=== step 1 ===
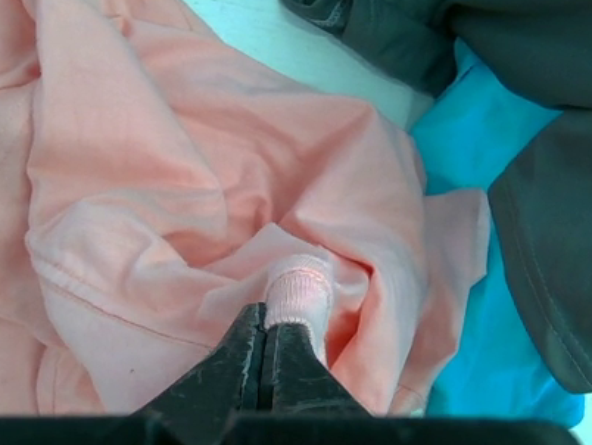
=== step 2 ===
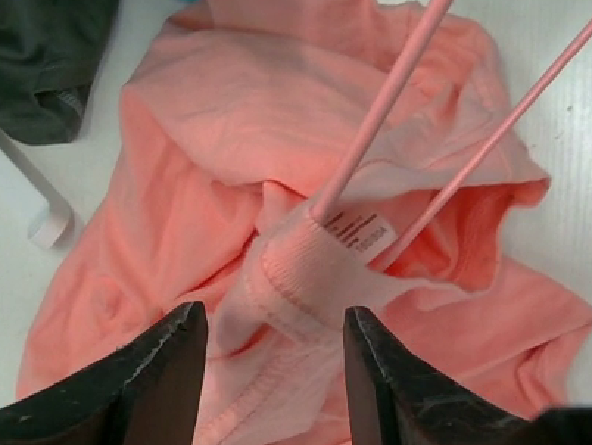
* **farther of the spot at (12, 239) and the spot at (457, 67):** The spot at (12, 239).
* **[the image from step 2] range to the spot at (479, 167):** 26.8 centimeters.
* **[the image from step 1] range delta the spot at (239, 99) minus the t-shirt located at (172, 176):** 4.9 centimeters.
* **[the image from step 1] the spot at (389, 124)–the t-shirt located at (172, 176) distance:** 12.9 centimeters.
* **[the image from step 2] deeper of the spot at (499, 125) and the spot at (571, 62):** The spot at (571, 62).
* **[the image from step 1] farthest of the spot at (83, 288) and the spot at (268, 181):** The spot at (268, 181).
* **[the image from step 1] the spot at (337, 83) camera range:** 37.1 centimeters.
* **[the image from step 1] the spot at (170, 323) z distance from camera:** 16.9 centimeters.
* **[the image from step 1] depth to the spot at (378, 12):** 35.4 centimeters.
